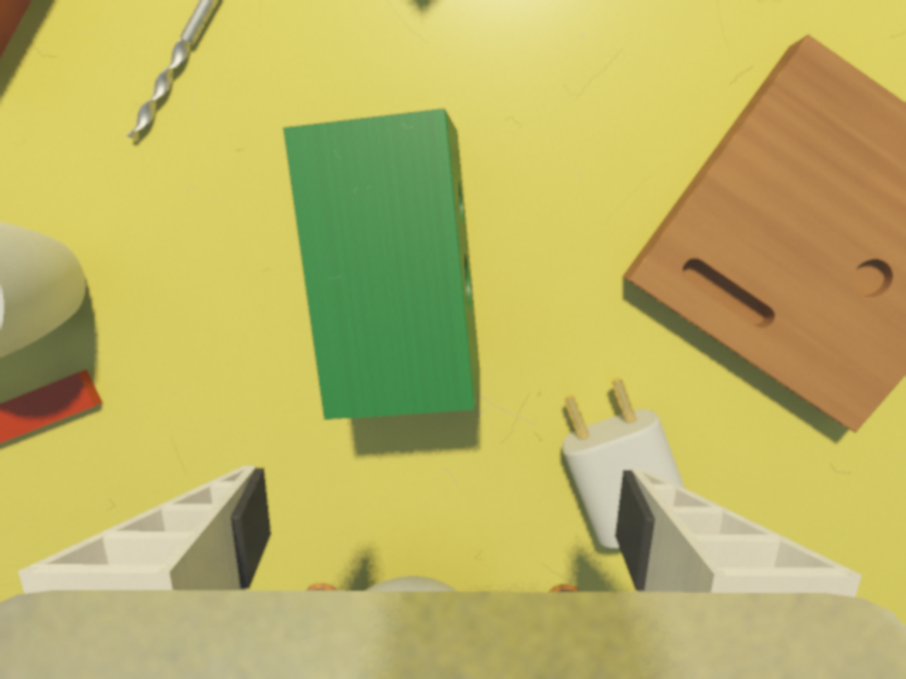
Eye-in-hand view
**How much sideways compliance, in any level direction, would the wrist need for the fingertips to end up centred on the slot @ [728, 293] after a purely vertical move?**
4 inches

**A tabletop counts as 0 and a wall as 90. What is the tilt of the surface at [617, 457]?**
0 degrees

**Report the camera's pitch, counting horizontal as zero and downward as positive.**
78 degrees

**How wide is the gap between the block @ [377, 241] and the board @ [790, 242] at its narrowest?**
2 inches

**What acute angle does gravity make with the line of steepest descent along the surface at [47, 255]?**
10 degrees

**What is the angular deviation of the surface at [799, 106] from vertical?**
90 degrees

